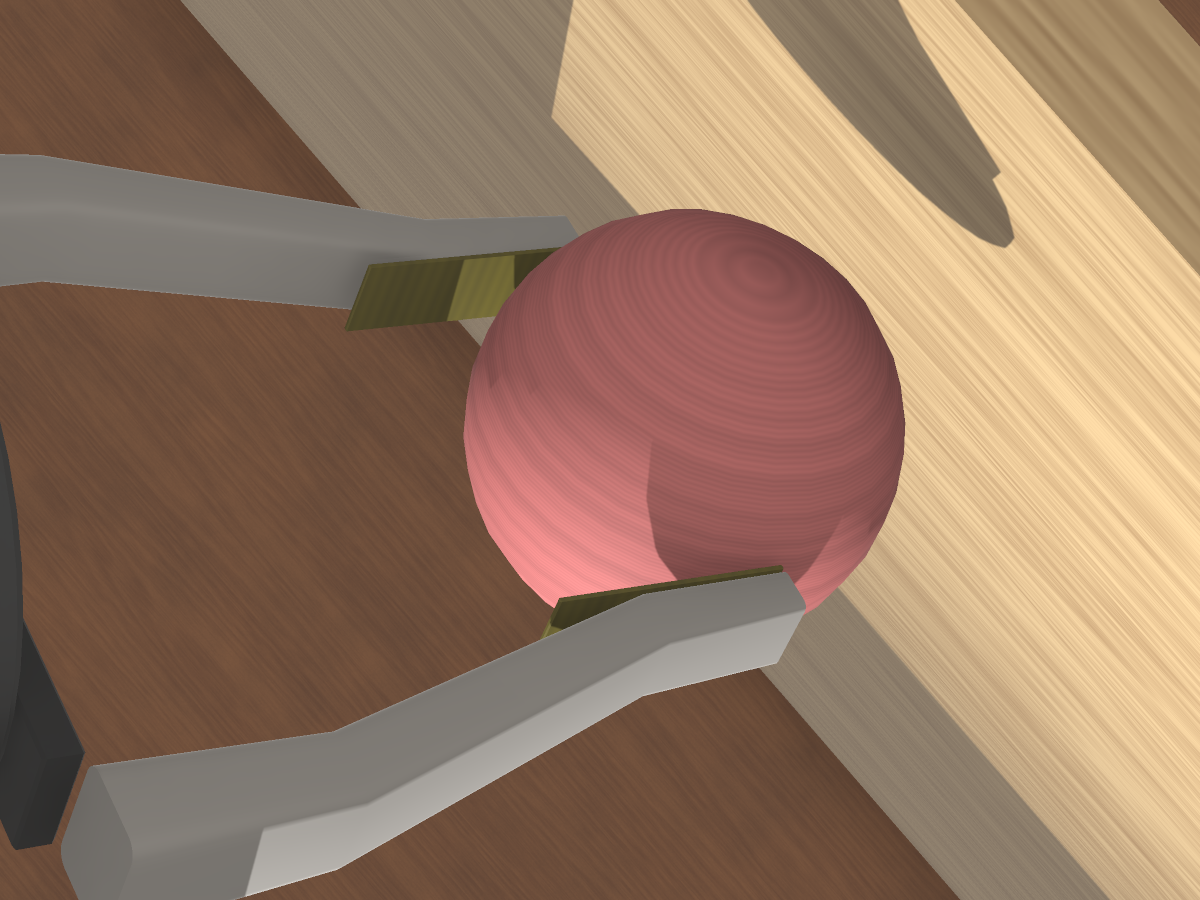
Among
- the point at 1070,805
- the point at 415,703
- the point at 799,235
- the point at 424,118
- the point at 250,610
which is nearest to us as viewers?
the point at 415,703

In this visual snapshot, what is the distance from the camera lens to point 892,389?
55.0 centimetres

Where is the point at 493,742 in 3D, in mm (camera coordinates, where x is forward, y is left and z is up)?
(495, 14, -39)

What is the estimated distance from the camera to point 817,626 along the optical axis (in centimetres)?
131.2

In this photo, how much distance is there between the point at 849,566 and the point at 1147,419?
5.5cm

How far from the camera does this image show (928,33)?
1.660ft

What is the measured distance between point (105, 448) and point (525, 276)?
3.896 feet

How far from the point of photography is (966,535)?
829 millimetres

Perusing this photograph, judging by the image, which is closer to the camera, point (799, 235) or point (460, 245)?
point (460, 245)

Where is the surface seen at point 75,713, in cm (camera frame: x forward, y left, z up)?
(172.5, 24.5, -12.3)

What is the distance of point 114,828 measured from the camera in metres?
0.461

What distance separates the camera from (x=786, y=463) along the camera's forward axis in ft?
1.742

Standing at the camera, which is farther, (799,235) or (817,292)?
(799,235)

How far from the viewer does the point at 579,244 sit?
0.551m

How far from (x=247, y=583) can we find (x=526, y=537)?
3.932 ft

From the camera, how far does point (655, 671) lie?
0.522 meters
